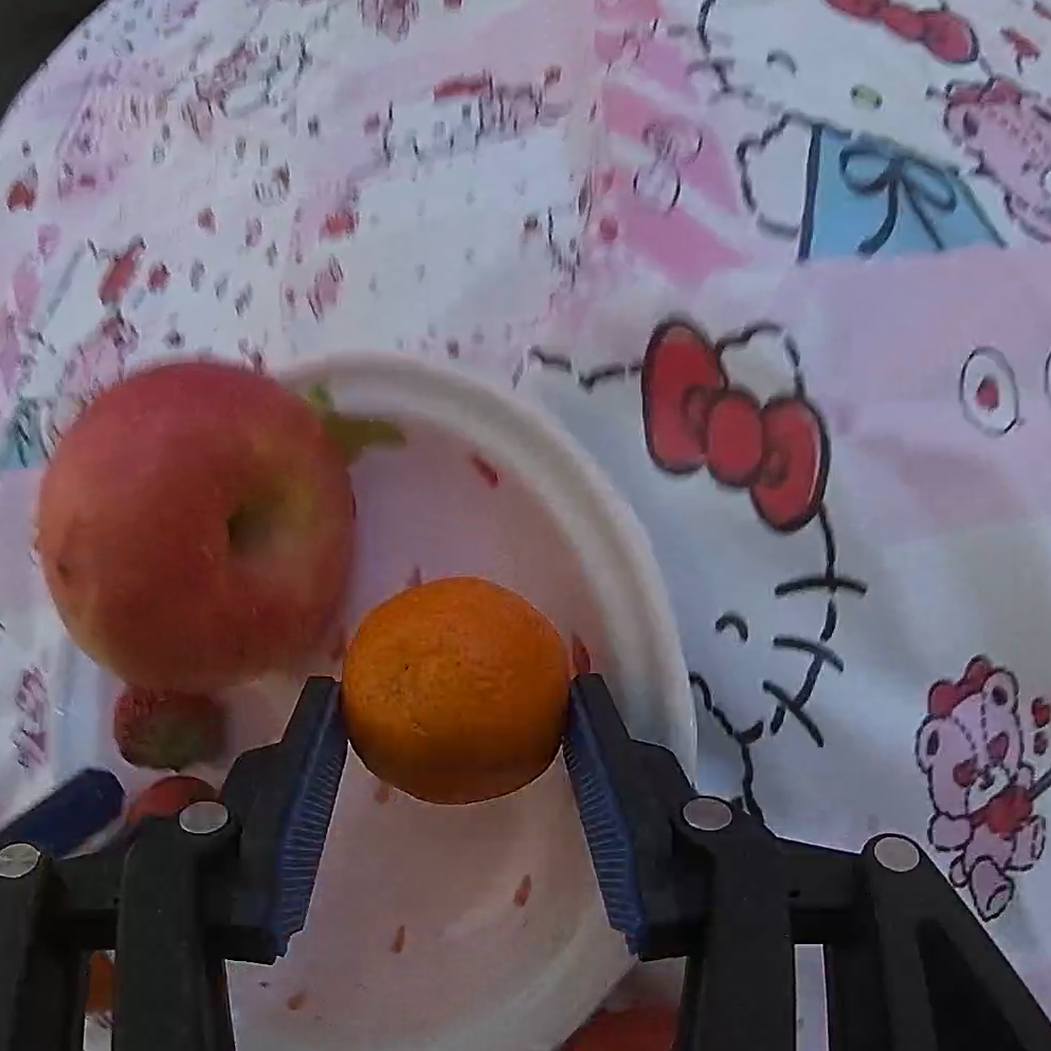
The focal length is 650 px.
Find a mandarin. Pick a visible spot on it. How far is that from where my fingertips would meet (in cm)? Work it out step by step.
Where the fingertips would meet: pixel (458, 708), depth ~ 12.9 cm
Mandarin: pixel (455, 688), depth ~ 11.0 cm
Forward = object depth - fingertip depth = 11.0 - 12.9 = -1.9 cm
Right of the fingertips ~ -0.1 cm
Down from the fingertips ~ -0.9 cm
Straight-line distance = sqrt(forward**2 + right**2 + down**2) = sqrt((-1.9)**2 + (-0.1)**2 + (-0.9)**2) = 2.1 cm
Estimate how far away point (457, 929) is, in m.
0.134
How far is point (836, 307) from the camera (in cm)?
11.1
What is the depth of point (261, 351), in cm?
19.5
